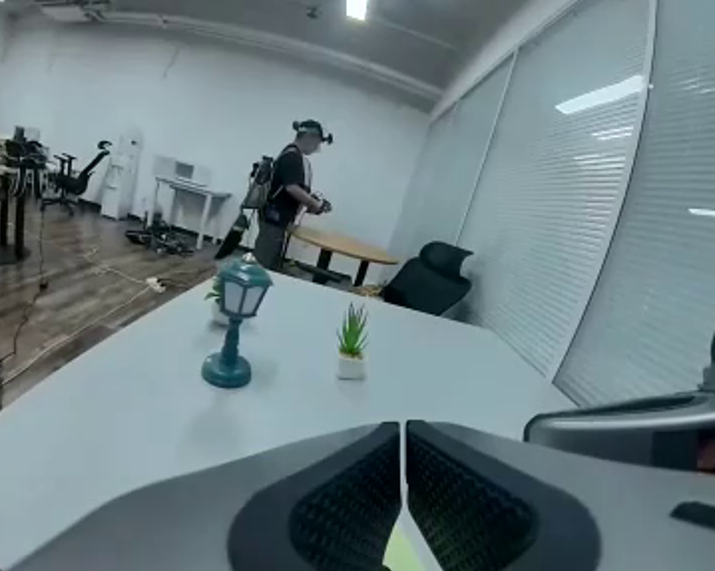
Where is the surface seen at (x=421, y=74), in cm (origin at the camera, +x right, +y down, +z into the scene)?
(72.4, -260.6, 318.2)

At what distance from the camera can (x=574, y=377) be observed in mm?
683

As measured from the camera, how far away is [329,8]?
106.94 inches

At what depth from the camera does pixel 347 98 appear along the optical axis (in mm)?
3543

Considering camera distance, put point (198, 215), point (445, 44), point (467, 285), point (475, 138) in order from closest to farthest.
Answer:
point (467, 285)
point (475, 138)
point (445, 44)
point (198, 215)

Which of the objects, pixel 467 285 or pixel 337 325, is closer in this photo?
pixel 337 325

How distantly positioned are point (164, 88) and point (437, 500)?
16.081 ft

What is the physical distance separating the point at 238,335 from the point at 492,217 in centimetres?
134.7

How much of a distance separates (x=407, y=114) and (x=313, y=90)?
4.130 feet

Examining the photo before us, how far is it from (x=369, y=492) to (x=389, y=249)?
3.943 metres

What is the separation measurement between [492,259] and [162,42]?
16.169 feet

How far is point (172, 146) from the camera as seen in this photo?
3.470 meters

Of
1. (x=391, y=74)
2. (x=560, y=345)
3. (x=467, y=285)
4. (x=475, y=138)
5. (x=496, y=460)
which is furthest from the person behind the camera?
(x=391, y=74)

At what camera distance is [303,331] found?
26.39 inches

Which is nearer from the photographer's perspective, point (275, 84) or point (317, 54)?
point (317, 54)

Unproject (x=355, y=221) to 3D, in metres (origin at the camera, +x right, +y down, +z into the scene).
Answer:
(-0.034, -0.835, 3.899)

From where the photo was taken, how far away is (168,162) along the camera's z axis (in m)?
3.296

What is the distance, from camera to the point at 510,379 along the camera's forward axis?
70.4cm

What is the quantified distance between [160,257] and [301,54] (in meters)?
2.830

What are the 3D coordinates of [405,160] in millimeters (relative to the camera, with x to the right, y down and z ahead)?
(604, -1658, 3744)

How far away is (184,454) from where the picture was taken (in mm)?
286

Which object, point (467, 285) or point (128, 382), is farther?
point (467, 285)

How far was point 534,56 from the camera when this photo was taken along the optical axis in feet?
4.120
